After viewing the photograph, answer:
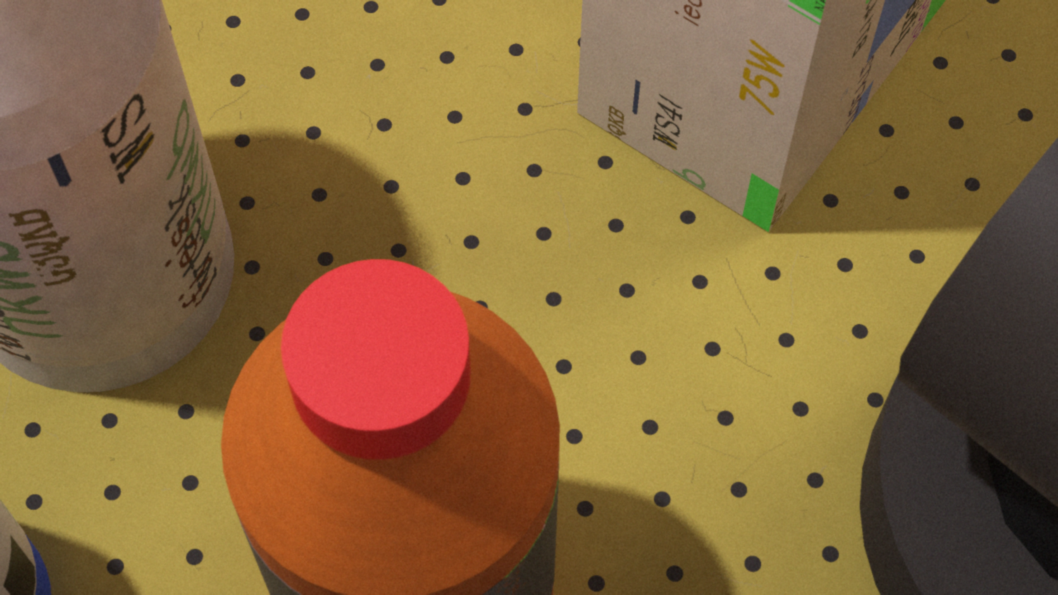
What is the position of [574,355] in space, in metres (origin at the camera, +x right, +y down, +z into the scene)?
(0.011, 0.014, 0.451)

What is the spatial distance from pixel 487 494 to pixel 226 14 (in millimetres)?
207

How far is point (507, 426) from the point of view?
1.086 feet

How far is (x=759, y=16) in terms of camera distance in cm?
39.4

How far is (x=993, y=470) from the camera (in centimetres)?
39.9

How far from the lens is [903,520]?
398 millimetres

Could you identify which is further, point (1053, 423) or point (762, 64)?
point (762, 64)

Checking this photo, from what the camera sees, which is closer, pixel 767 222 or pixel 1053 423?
pixel 1053 423

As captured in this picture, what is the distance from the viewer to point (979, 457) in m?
0.403

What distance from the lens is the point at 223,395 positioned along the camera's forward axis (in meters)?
0.447

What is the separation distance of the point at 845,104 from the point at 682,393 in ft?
0.259

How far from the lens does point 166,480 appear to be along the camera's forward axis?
43.8 cm

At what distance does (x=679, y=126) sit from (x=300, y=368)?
0.169 meters

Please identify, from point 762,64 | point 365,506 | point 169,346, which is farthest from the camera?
point 169,346

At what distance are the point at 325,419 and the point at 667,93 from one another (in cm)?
16.7

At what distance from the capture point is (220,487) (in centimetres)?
43.7

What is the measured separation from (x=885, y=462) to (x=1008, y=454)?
5.8cm

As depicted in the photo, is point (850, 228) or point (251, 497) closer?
point (251, 497)

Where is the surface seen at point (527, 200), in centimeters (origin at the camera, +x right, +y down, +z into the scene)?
(0.0, -2.4, 46.9)

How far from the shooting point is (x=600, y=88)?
0.461 metres

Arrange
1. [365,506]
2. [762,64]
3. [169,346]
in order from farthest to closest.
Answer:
1. [169,346]
2. [762,64]
3. [365,506]

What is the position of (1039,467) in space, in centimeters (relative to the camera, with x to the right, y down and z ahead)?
(9.0, 3.0, 34.0)

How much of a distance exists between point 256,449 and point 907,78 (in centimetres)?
22.3
